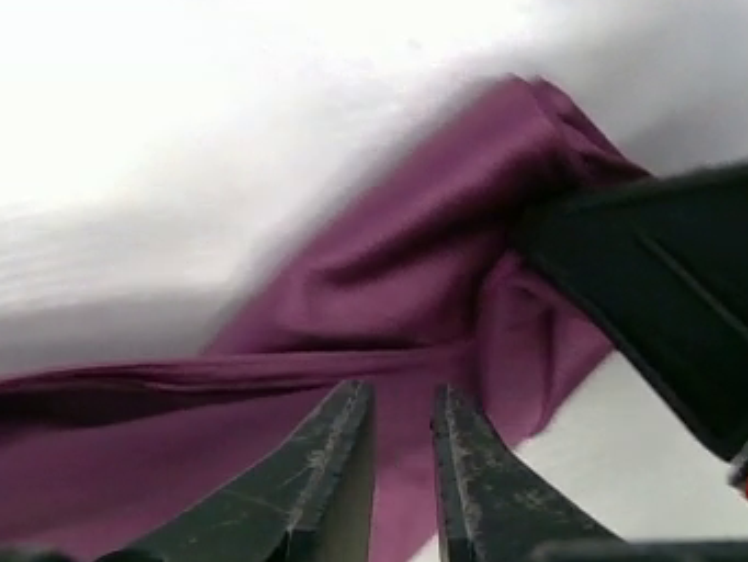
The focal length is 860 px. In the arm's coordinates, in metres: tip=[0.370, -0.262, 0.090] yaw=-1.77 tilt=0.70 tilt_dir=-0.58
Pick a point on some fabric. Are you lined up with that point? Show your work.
Fabric: at (409, 297)
Spot straight below the gripper: (330, 304)
Error right in the image ≈ 0.020 m
Error up in the image ≈ 0.000 m
Image right, in the arm's axes = (cos(yaw), sin(yaw)) = (cos(-1.77), sin(-1.77)) = (-0.198, -0.980)
Image up, in the arm's axes = (-sin(yaw), cos(yaw)) = (0.980, -0.198)
Move = error right * image right + error up * image up = 0.020 * (-0.198, -0.980) + 0.000 * (0.980, -0.198) = (-0.004, -0.020) m
Target = tip + move = (0.370, -0.262) + (-0.004, -0.020) = (0.366, -0.282) m
Length of the move = sqrt((-0.004)^2 + (-0.020)^2) = 0.02040 m
Lined up (within 0.02 m)? 0.02040 >= 0.02, so no
